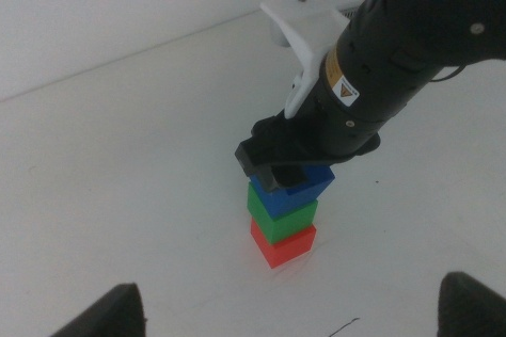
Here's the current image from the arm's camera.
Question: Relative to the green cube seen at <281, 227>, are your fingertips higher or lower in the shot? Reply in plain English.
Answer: The fingertips are lower in the shot.

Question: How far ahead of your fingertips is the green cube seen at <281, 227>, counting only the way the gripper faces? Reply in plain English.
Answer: The approach-axis offset between the TCP and the green cube seen at <281, 227> is 0.311 meters.

